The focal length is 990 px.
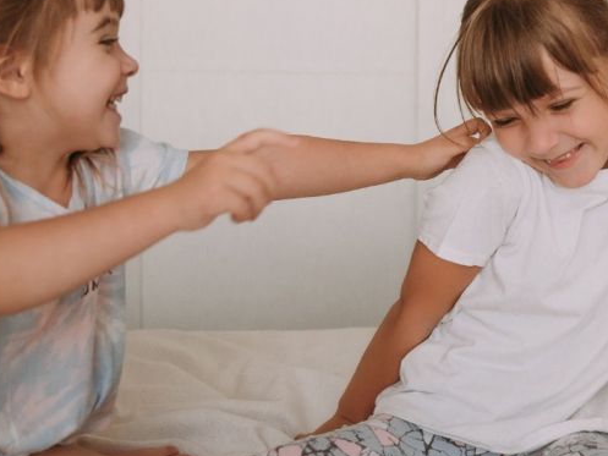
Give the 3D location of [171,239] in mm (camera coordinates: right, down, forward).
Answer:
(-359, 30, 2672)

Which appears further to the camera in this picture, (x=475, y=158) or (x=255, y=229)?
(x=255, y=229)

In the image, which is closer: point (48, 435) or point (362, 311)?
point (48, 435)

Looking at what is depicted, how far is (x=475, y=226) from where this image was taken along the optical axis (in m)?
1.18

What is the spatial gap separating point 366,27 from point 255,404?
1.50 metres

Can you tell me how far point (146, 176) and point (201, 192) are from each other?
403 mm

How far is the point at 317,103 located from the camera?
8.70 ft

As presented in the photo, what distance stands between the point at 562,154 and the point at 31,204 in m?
0.61

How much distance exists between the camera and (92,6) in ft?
3.54

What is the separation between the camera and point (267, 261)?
2.68m

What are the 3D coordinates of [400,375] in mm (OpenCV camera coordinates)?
(121, 185, 1238)

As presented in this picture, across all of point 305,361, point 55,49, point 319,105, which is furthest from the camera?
point 319,105

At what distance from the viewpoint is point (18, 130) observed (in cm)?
111

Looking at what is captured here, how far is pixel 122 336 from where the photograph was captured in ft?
3.94

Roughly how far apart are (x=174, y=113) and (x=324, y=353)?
1099mm

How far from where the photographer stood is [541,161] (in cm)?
119

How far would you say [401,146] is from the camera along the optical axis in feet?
4.35

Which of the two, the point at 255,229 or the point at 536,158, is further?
the point at 255,229

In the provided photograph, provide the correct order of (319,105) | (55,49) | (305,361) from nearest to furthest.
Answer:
(55,49), (305,361), (319,105)

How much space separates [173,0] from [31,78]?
1.59m

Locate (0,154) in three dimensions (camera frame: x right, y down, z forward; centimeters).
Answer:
(-35, -8, 111)

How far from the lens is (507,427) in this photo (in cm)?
114

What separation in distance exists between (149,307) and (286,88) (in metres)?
0.69
